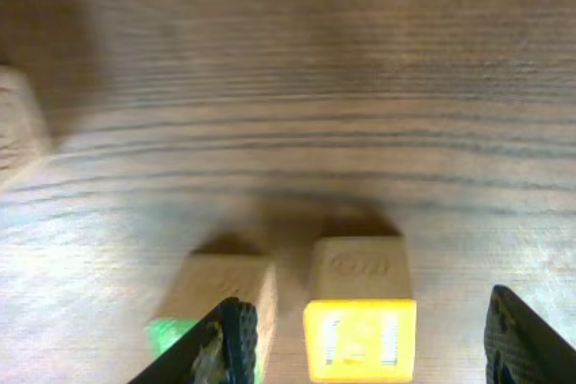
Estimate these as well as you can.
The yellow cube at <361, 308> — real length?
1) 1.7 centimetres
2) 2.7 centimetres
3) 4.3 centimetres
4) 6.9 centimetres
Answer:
3)
